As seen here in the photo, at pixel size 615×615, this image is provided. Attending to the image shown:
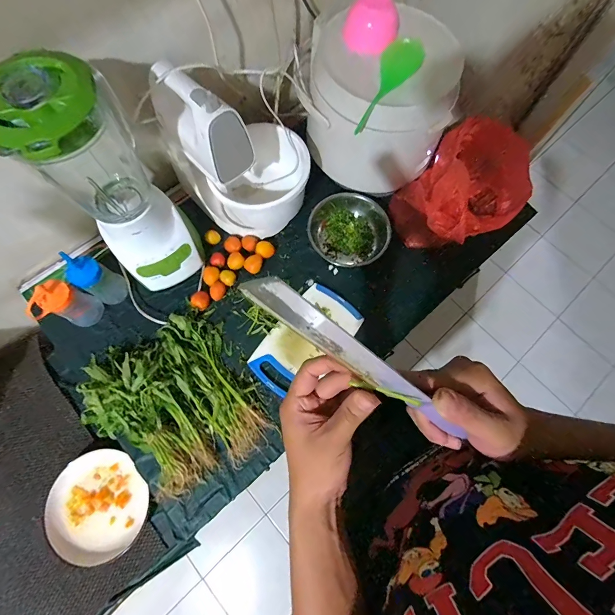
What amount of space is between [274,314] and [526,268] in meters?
1.468

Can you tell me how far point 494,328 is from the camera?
4.990 ft

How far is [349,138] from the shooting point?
2.125 feet

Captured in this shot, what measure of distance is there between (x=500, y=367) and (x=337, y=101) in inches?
54.58

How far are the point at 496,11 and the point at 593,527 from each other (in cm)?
92.4

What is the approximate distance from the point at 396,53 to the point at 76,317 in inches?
31.82

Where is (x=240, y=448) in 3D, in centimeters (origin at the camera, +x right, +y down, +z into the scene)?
(-12.9, 27.2, 63.6)

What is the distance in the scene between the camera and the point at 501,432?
25.0 cm

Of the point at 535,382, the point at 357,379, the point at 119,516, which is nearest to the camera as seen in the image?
the point at 357,379

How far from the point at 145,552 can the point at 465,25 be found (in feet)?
4.319

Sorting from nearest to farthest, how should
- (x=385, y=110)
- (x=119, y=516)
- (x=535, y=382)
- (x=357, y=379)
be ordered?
(x=357, y=379) → (x=385, y=110) → (x=119, y=516) → (x=535, y=382)

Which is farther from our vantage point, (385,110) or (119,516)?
(119,516)

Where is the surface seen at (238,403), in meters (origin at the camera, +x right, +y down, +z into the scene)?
(-0.135, 0.186, 0.642)

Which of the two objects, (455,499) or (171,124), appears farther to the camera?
(171,124)

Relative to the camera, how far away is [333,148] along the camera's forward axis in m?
0.691

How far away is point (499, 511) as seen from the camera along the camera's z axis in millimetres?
242

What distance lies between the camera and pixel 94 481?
26.09 inches

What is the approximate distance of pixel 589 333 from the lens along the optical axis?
1536 mm

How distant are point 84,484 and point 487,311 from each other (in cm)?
159.7

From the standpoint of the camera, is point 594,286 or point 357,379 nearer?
point 357,379

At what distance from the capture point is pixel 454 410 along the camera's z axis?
24.5cm

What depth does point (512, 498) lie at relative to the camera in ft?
0.826

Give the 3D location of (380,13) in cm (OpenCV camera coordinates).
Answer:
(13.1, -52.4, 58.7)
